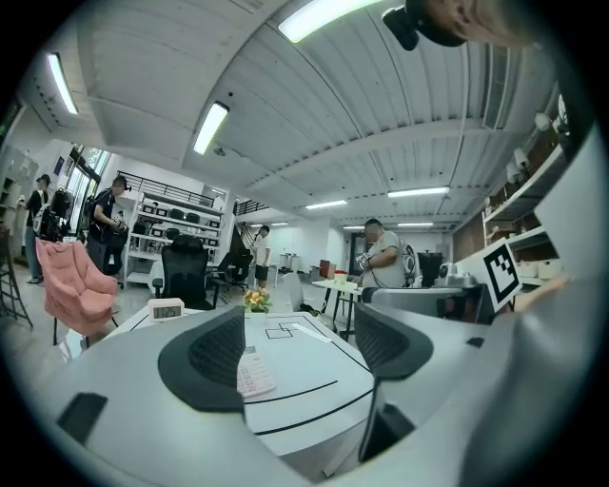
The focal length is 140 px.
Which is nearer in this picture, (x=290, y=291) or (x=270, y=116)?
(x=290, y=291)

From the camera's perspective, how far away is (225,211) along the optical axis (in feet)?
10.939

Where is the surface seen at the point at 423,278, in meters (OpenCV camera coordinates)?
(4.926, 1.524, 4.763)

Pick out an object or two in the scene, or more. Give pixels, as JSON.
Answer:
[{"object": "calculator", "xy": [254, 374]}]

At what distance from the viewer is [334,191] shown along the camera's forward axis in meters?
3.802

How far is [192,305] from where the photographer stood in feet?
3.781

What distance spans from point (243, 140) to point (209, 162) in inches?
49.07

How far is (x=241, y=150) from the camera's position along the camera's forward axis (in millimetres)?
2356

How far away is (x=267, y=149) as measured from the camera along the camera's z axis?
92.24 inches

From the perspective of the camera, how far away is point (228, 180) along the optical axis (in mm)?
3560

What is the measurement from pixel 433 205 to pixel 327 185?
3361 mm

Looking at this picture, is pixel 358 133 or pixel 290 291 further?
pixel 358 133

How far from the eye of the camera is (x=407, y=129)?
136.8cm

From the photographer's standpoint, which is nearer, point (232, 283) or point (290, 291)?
point (290, 291)

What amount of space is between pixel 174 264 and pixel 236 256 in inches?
76.30

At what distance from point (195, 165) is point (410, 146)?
4468 mm

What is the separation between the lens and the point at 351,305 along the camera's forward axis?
169.6 cm

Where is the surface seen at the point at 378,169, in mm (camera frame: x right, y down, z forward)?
(1498, -1430, 2512)
